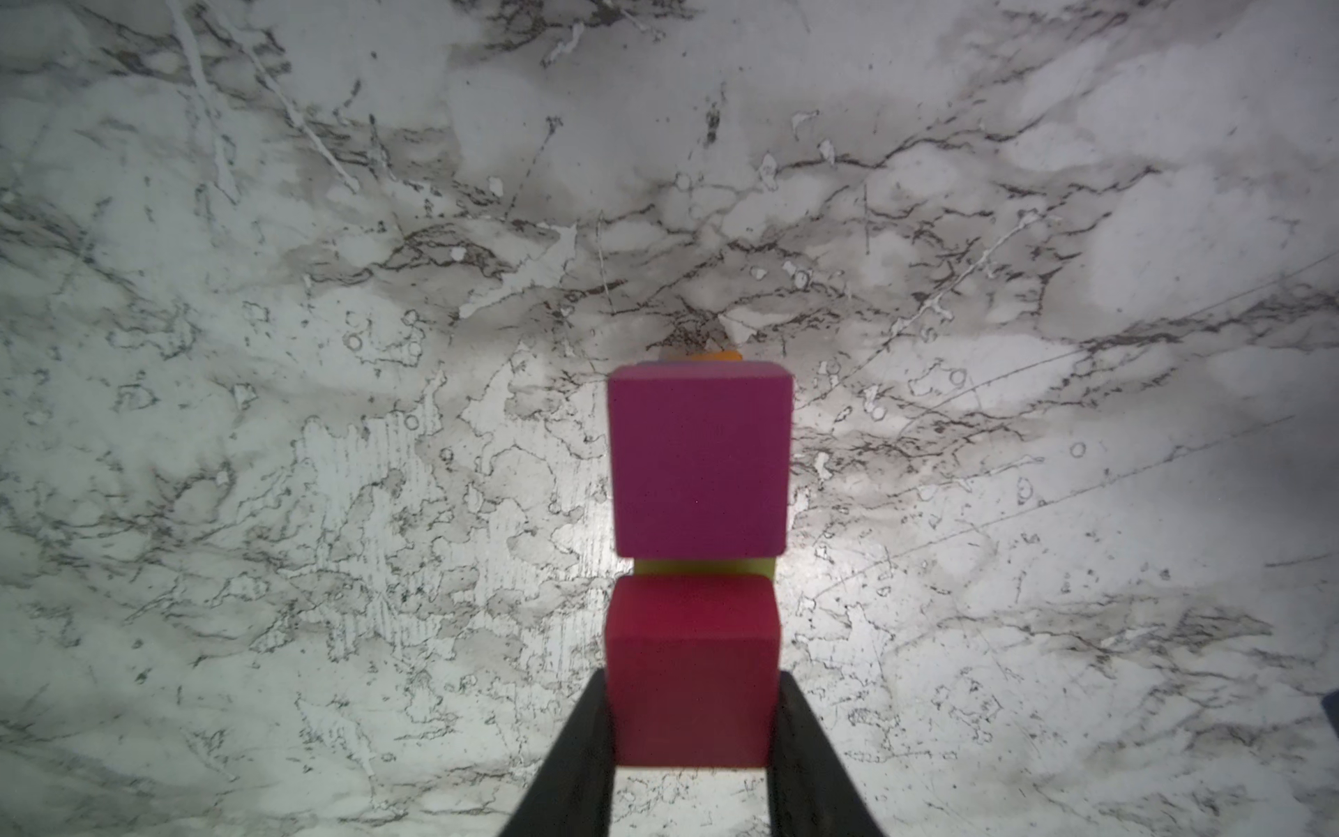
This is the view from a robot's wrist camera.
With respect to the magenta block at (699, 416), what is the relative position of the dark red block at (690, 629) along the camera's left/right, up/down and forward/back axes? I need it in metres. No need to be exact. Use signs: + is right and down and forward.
(0.00, 0.03, 0.00)
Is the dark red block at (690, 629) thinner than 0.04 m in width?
Yes.
